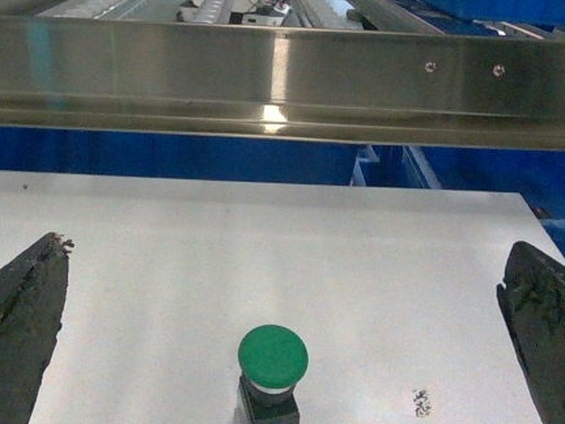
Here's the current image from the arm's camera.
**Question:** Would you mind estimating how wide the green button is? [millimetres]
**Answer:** 38 mm

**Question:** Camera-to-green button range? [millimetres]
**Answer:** 285 mm

